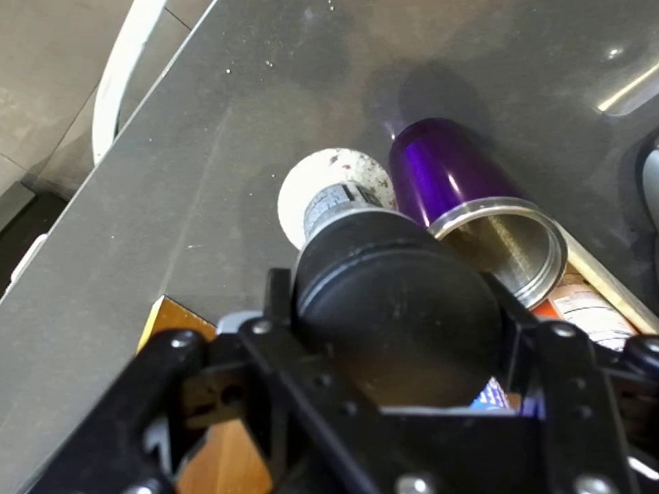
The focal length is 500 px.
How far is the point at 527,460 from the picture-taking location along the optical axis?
87mm

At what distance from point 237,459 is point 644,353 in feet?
1.241

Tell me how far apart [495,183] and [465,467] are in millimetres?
241

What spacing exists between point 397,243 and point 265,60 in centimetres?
28.4

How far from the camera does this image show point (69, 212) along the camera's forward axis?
1.451 feet

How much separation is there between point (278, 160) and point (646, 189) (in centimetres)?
28.0

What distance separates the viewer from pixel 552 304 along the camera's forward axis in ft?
1.295

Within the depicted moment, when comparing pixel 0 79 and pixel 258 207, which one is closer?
pixel 258 207

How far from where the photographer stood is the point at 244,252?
1.549ft

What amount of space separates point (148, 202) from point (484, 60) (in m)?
0.296

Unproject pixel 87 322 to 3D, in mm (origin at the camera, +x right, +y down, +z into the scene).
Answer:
(-256, 81, 516)

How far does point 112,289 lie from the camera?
1.614 feet

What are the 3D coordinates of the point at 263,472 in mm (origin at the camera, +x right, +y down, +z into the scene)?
(-59, 199, 441)

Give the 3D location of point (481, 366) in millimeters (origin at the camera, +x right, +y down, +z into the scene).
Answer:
(40, 32, 138)

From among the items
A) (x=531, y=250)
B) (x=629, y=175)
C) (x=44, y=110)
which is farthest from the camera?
(x=44, y=110)

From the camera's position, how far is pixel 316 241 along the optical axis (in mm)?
162

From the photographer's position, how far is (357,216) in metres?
0.165

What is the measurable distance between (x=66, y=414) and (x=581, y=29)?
2.178 ft

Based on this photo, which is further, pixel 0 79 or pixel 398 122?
pixel 0 79

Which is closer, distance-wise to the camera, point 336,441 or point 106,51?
point 336,441

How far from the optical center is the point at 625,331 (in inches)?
14.26

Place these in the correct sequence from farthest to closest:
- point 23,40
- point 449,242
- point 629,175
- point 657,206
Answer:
1. point 23,40
2. point 629,175
3. point 657,206
4. point 449,242

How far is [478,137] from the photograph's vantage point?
16.22 inches
